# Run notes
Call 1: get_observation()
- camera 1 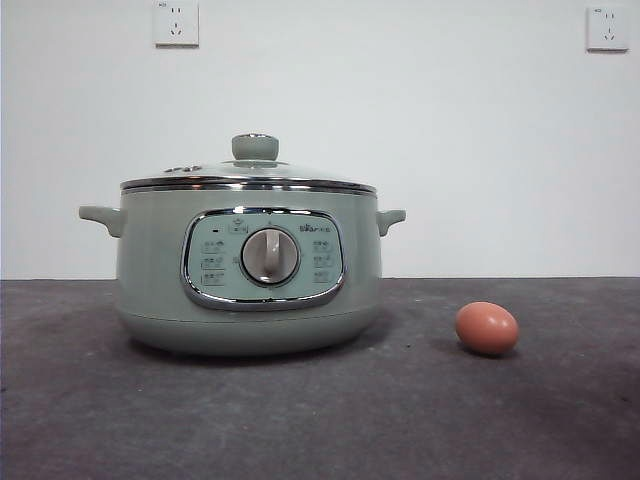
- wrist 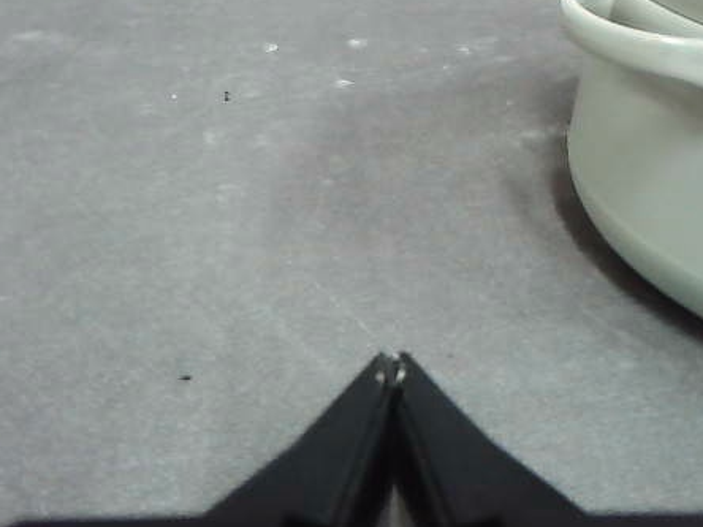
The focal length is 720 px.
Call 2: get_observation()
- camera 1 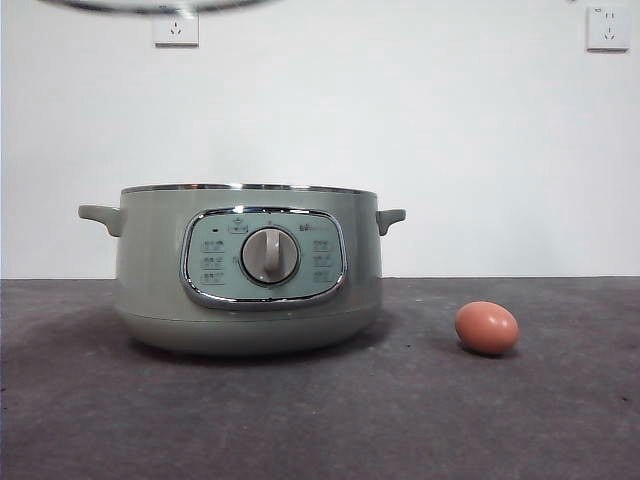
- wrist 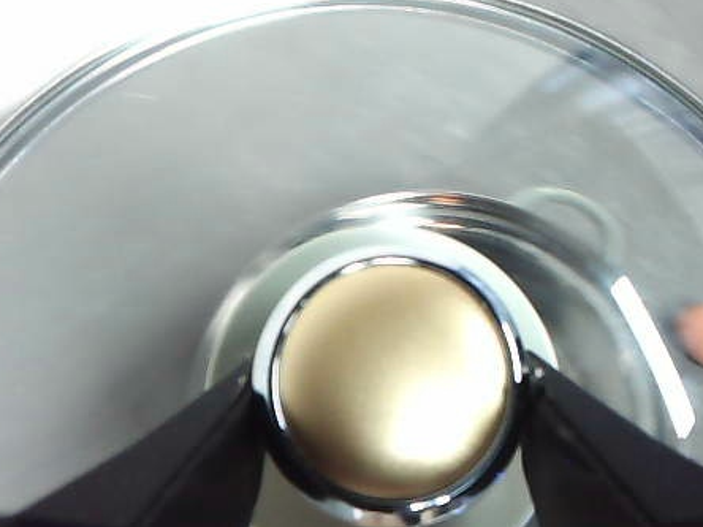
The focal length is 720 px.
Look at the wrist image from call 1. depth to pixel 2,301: 314 mm
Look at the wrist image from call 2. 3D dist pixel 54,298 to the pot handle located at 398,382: 509 mm
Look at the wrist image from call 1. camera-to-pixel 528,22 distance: 563 mm
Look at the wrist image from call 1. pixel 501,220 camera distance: 350 mm
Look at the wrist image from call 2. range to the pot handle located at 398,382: 108 mm
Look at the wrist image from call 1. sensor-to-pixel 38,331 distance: 299 mm
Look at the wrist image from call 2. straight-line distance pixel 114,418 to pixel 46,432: 45 mm
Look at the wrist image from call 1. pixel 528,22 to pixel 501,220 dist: 283 mm
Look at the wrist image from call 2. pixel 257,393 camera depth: 117 mm
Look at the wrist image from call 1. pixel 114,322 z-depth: 302 mm
